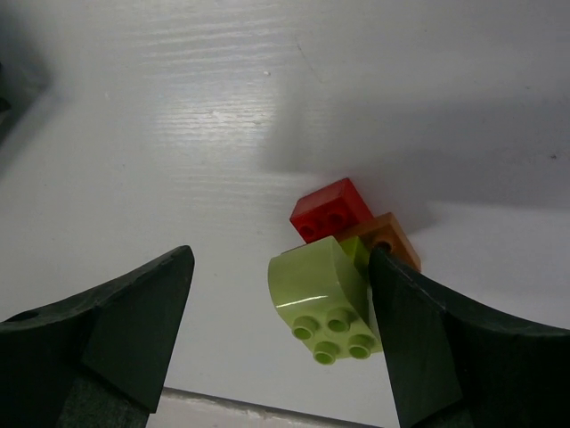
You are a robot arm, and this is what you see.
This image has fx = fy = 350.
The surface at (275,362) is at a depth of 28 centimeters.
The red brick at (331,209) is at a depth of 16 centimeters.
The orange brick at (389,237) is at a depth of 16 centimeters.
The surface at (134,177) is at a depth of 21 centimeters.
The surface at (172,58) is at a depth of 16 centimeters.
